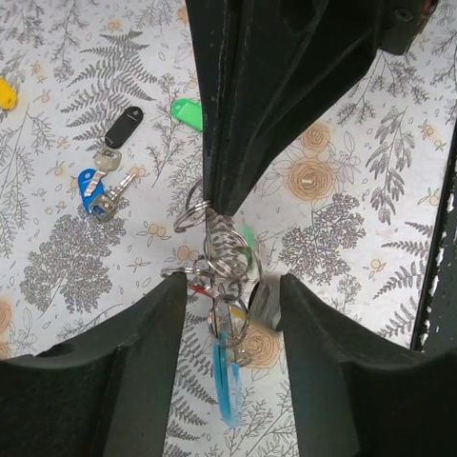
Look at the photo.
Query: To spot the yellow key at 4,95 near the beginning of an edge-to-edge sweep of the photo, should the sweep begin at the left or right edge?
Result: left
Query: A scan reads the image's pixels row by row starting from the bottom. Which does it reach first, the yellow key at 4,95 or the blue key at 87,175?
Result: the blue key
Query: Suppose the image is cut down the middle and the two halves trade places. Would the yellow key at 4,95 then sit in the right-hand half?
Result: yes
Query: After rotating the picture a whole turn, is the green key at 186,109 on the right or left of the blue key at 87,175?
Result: right
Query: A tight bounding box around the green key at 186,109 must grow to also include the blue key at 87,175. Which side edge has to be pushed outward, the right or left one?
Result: left
